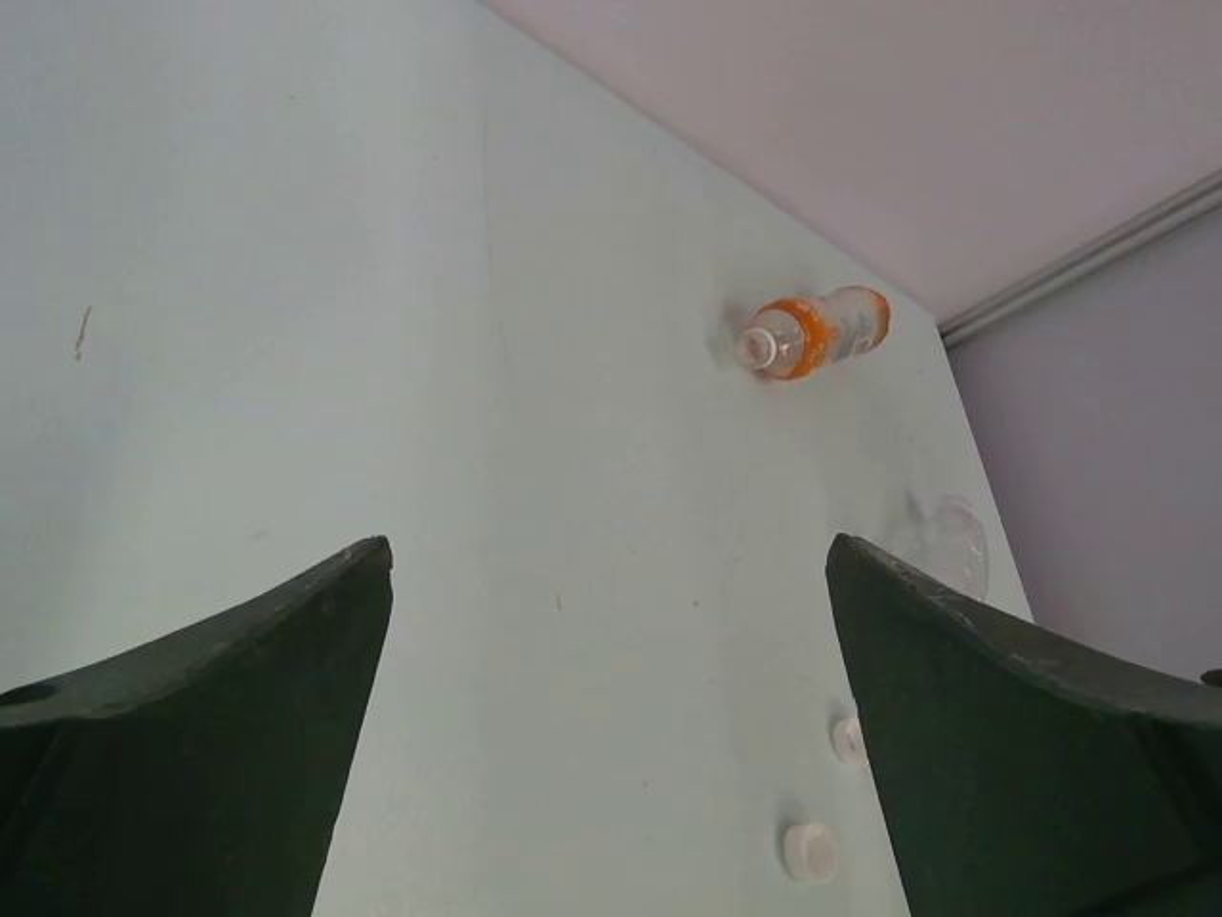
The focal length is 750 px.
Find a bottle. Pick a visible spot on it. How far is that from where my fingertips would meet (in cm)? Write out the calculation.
Where the fingertips would meet: at (608, 553), depth ≈ 14.9 cm
Bottle: at (791, 339), depth ≈ 57.7 cm
Forward = object depth - fingertip depth = 57.7 - 14.9 = 42.8 cm
Right of the fingertips ≈ 13.6 cm
Down from the fingertips ≈ -11.4 cm
Distance = sqrt(forward^2 + right^2 + down^2) = sqrt(42.8^2 + 13.6^2 + (-11.4)^2) = 46.3 cm
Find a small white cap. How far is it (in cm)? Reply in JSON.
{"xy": [812, 858], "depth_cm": 43.9}
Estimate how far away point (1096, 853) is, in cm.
6.8
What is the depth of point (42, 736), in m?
0.060
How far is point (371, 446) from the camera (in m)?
0.354
